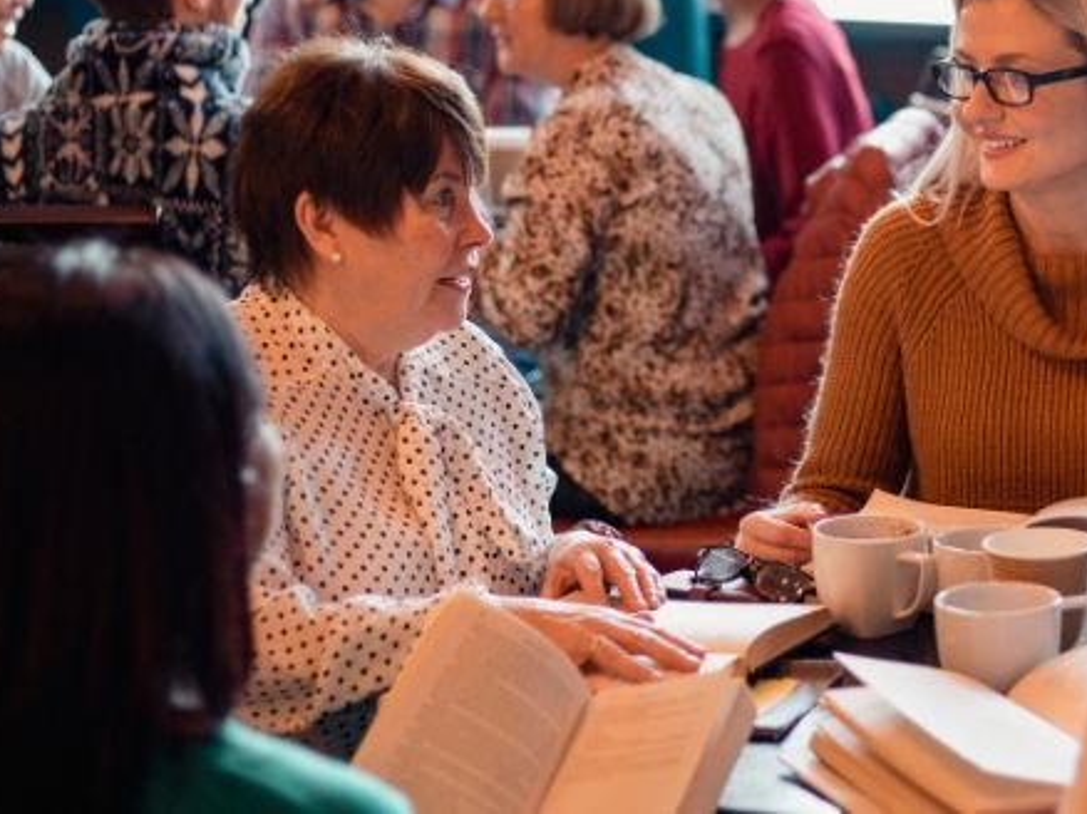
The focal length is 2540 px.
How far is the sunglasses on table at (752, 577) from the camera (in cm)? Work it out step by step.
Opposite edges: (690, 575), (814, 582)
Physical size ≈ 10.6 cm
Size in pixels = √((814 − 690)² + (582 − 575)²) = 124 px
Distance from the camera = focal length × physical size ÷ size in pixels = 2540 × 10.6 ÷ 124 = 217.1 cm
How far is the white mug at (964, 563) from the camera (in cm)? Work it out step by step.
Opposite edges: (933, 559), (989, 559)
Physical size ≈ 4.5 cm
Size in pixels = 989 − 933 = 56 px
Distance from the camera = focal length × physical size ÷ size in pixels = 2540 × 4.5 ÷ 56 = 204.1 cm
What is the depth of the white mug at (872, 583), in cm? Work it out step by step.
Opposite edges: (872, 516), (872, 639)
Physical size ≈ 9.7 cm
Size in pixels = 639 − 516 = 123 px
Distance from the camera = focal length × physical size ÷ size in pixels = 2540 × 9.7 ÷ 123 = 200.3 cm
